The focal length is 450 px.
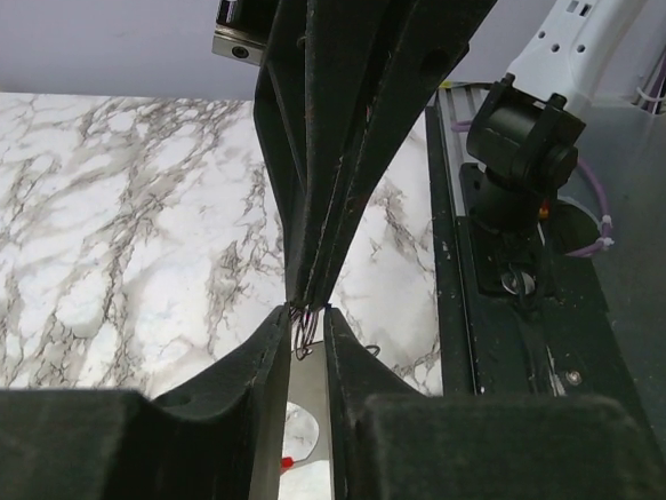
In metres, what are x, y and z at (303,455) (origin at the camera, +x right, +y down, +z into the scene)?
(-0.022, 0.149, 0.318)

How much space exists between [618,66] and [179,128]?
61.9cm

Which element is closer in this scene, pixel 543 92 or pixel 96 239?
pixel 543 92

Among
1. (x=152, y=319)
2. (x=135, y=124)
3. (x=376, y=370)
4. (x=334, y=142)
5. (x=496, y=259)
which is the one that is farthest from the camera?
(x=135, y=124)

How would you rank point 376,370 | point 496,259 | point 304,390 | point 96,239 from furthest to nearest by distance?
1. point 96,239
2. point 496,259
3. point 304,390
4. point 376,370

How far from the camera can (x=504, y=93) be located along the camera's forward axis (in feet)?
1.246

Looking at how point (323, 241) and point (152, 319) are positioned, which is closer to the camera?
point (323, 241)

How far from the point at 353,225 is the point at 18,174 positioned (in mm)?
592

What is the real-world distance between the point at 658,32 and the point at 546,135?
0.395m

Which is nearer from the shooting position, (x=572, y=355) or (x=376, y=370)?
(x=376, y=370)

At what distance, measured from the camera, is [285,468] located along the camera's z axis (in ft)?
1.018

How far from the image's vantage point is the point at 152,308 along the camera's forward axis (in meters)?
0.410

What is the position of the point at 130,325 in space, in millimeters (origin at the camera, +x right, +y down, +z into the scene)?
(-182, 68, 397)

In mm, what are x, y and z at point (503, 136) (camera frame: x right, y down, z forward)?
(144, -96, 382)

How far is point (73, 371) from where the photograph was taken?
365 millimetres

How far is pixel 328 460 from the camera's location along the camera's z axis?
1.037ft

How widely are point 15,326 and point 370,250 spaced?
34.1 centimetres

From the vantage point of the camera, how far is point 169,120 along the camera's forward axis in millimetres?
642

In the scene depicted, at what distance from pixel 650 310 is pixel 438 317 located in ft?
0.631

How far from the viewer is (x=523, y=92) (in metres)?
0.372

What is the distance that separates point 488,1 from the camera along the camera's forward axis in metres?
0.105

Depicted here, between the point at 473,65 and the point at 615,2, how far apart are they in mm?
360

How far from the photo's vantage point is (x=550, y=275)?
43.2cm
